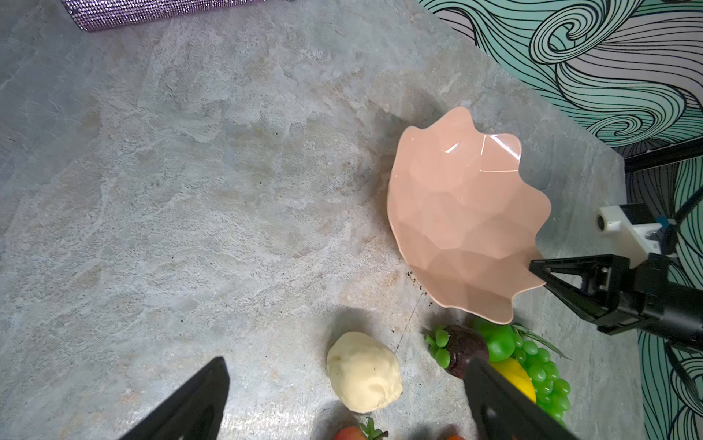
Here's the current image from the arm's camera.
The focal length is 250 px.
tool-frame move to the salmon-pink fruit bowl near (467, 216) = Right: 0.191 meters, down: 0.069 meters, forward: 0.282 meters.
